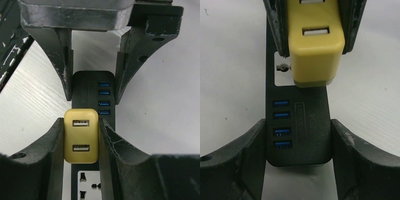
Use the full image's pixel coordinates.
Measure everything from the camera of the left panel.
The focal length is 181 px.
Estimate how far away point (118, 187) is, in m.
0.06
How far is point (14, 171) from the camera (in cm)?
4.4
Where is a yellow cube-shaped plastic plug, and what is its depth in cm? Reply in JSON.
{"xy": [81, 136], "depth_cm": 13.3}
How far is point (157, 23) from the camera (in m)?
0.11
